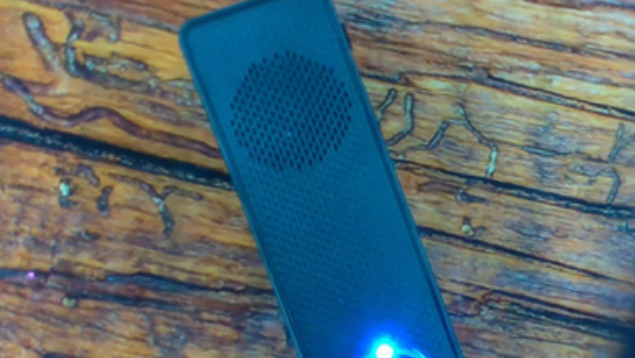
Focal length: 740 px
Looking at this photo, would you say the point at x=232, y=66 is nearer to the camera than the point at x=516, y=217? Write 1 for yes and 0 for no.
1
